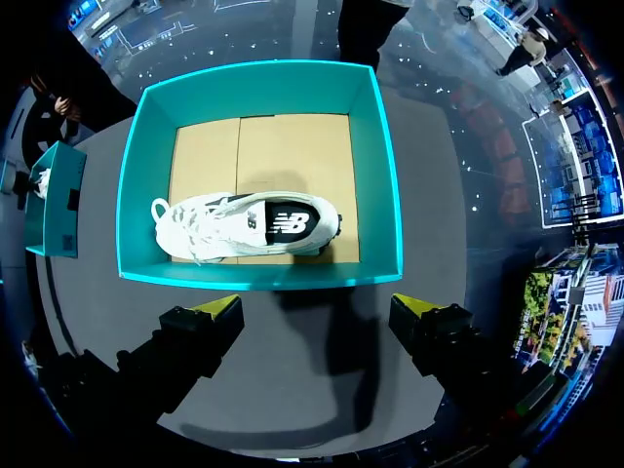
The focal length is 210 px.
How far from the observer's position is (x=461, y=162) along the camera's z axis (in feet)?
1.35

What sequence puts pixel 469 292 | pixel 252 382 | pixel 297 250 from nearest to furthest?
pixel 297 250 < pixel 252 382 < pixel 469 292

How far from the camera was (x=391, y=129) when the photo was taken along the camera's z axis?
391mm

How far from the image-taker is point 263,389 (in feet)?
1.03

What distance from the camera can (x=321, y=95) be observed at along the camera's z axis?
0.30 m

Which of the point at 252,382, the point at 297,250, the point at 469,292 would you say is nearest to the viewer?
the point at 297,250

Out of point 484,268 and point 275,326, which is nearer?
point 275,326

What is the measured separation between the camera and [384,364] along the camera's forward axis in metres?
0.35

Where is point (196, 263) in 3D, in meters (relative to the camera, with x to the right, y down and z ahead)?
(-0.205, 0.067, 0.307)

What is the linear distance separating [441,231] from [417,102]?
12.67 inches

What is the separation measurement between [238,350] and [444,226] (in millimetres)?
488

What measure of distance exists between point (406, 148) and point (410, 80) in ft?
0.78

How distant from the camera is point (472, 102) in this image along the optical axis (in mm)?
447

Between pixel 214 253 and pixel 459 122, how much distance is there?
25.71 inches

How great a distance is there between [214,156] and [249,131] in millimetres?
81

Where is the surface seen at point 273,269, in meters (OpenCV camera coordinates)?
(-0.061, 0.064, 0.285)

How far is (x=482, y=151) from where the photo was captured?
1.409 ft

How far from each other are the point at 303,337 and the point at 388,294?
0.18 metres

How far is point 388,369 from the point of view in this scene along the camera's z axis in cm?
34.7

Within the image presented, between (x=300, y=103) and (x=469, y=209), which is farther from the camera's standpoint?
(x=469, y=209)

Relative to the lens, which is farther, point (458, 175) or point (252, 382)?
point (458, 175)

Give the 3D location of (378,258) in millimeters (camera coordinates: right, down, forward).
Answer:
(85, 47, 271)

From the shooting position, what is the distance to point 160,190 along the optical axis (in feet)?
0.96
